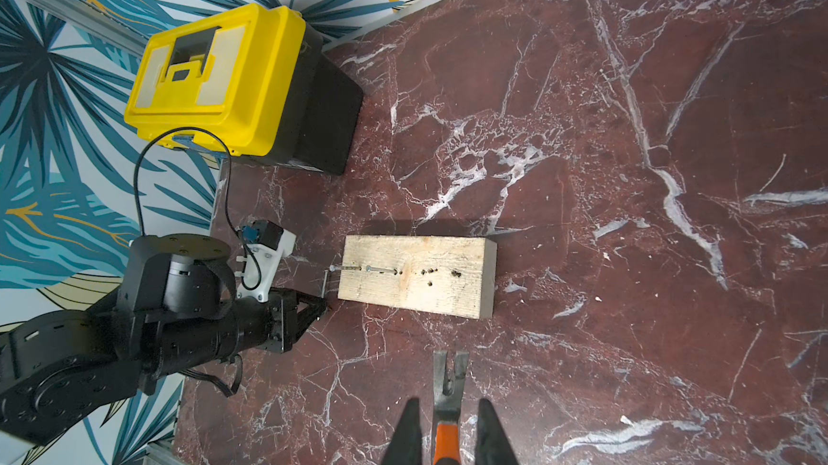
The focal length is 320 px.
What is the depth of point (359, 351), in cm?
43.7
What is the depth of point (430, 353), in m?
0.388
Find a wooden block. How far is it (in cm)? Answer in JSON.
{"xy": [443, 280], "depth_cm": 35.3}
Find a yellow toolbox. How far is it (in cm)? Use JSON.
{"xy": [237, 75], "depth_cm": 36.4}
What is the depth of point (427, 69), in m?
0.472
